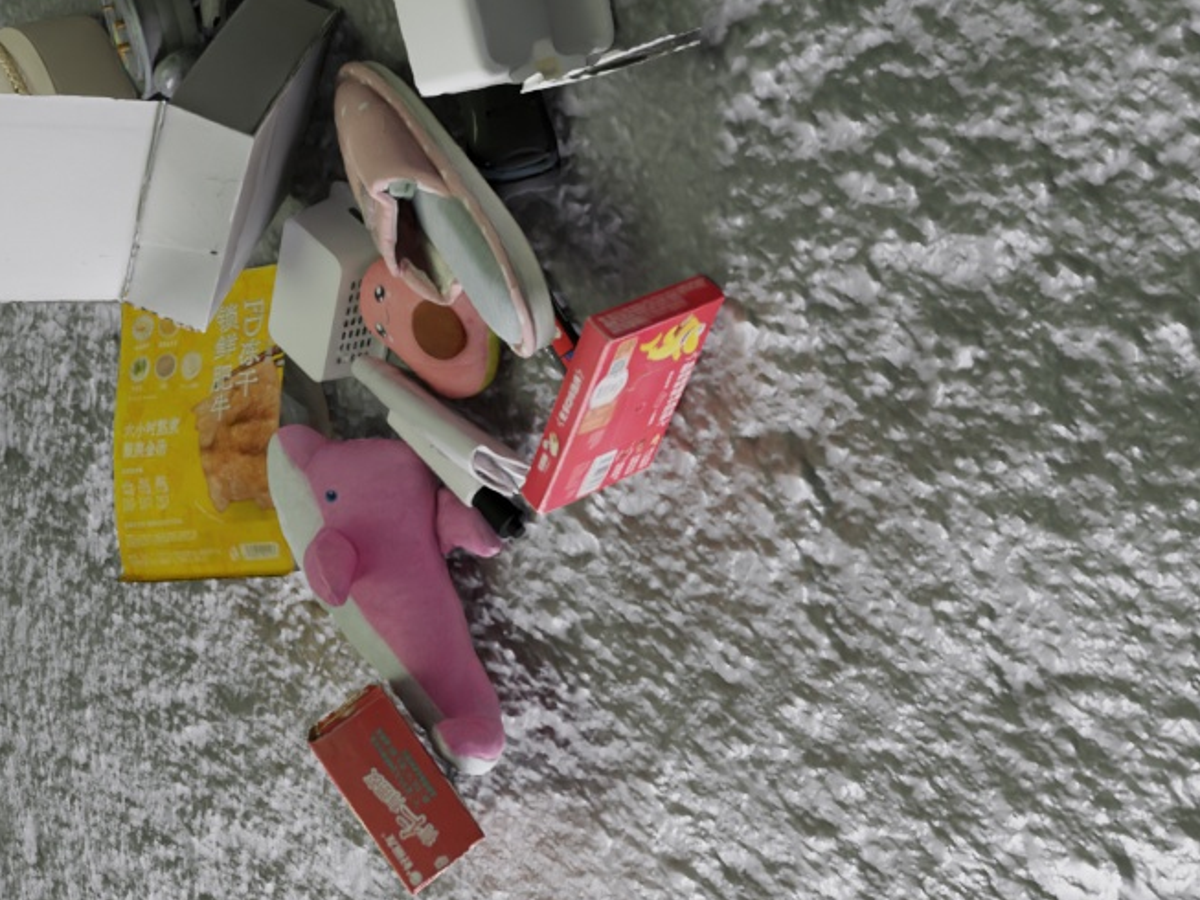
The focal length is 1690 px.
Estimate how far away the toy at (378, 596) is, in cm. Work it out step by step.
Edges: (268, 446), (504, 739)
Real span ≈ 25.0 cm
Span in pixels = √((504 − 268)² + (739 − 446)²) = 376 px
Distance = focal length × real span / span in pixels = 1690 × 25.0 / 376 = 112.4 cm
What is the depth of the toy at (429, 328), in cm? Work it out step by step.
Edges: (364, 272), (491, 382)
Real span ≈ 10.5 cm
Span in pixels = √((491 − 364)² + (382 − 272)²) = 168 px
Distance = focal length × real span / span in pixels = 1690 × 10.5 / 168 = 105.6 cm
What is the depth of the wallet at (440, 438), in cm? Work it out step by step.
Edges: (351, 374), (518, 493)
Real span ≈ 12.8 cm
Span in pixels = √((518 − 351)² + (493 − 374)²) = 205 px
Distance = focal length × real span / span in pixels = 1690 × 12.8 / 205 = 105.5 cm
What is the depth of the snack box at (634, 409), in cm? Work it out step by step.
Edges: (710, 280), (535, 511)
Real span ≈ 15.6 cm
Span in pixels = √((710 − 535)² + (511 − 280)²) = 290 px
Distance = focal length × real span / span in pixels = 1690 × 15.6 / 290 = 90.9 cm
